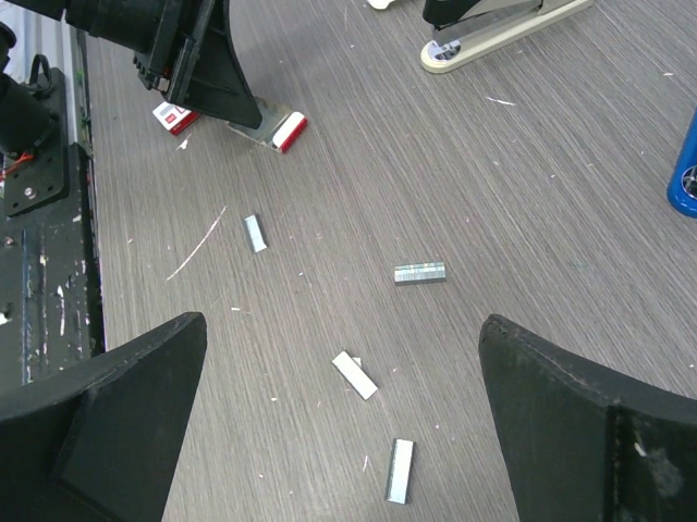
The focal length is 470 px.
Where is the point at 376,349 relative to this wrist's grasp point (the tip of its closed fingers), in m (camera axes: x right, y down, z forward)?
(0.022, 0.041, 0.173)

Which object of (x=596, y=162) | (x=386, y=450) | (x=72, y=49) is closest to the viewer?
(x=386, y=450)

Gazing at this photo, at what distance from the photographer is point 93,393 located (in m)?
0.085

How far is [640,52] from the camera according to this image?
373 mm

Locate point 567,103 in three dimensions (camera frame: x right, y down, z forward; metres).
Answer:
(0.172, -0.124, 0.369)

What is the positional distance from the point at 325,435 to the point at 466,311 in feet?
0.410

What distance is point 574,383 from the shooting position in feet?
0.290

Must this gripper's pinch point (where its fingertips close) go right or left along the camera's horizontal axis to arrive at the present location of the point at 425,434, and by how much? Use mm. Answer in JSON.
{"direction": "right", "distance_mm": 51}

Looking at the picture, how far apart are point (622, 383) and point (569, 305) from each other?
0.233 metres

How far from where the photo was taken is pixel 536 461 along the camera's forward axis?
10.4 cm

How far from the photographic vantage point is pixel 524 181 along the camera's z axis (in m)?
0.350

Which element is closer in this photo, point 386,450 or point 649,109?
point 386,450

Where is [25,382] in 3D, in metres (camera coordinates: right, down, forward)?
(-0.263, 0.099, 0.379)

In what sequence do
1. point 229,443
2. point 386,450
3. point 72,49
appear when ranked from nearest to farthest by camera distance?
point 386,450 → point 229,443 → point 72,49

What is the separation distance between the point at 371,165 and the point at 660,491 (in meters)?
0.345

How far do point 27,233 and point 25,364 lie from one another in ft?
0.452

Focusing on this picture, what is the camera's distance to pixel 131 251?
415 millimetres

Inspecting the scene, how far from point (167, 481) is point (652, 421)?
0.109 meters

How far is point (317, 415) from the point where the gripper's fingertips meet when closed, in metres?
0.185

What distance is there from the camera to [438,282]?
333 mm

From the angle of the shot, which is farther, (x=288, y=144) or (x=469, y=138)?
(x=288, y=144)

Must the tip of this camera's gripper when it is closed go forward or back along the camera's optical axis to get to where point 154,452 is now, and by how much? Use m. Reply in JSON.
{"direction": "back", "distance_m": 0.039}

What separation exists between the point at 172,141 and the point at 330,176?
0.581 ft

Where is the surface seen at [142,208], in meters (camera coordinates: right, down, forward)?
(-0.190, -0.049, 0.434)

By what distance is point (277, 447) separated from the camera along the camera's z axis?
31.1cm

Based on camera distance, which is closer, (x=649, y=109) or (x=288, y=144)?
(x=649, y=109)

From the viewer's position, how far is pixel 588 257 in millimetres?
314
